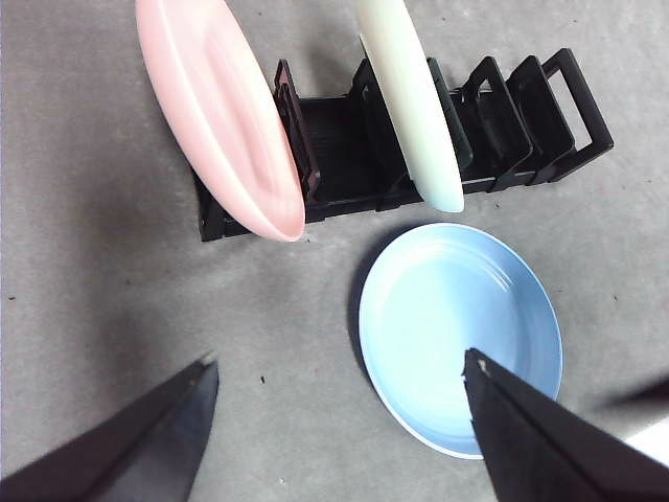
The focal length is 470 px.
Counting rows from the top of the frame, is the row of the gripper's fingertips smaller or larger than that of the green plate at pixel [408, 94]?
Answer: Larger.
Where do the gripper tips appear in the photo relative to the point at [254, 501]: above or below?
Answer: Above.
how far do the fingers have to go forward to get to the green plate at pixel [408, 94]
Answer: Roughly 20.1 centimeters.
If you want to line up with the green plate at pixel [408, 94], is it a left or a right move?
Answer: Right.
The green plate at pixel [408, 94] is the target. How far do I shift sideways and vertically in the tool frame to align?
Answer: Right: 3.9 centimeters, up: 5.9 centimeters.
